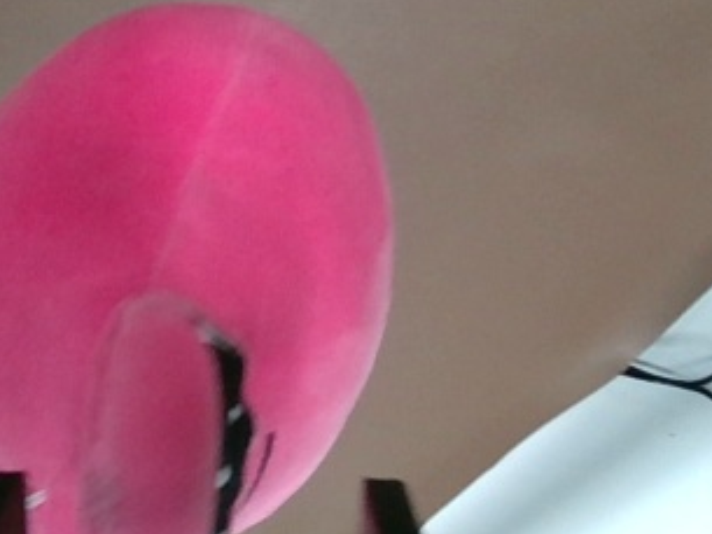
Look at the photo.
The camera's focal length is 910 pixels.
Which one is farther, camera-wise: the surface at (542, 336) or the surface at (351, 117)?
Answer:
the surface at (542, 336)
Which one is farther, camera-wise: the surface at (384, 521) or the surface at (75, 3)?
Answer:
the surface at (75, 3)
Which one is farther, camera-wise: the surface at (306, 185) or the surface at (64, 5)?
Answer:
the surface at (64, 5)
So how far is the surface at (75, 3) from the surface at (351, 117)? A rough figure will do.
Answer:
39 centimetres
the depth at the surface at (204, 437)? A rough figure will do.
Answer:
17 centimetres
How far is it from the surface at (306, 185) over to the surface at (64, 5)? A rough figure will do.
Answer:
41 centimetres
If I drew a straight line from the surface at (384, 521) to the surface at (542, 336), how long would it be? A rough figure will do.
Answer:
69 centimetres
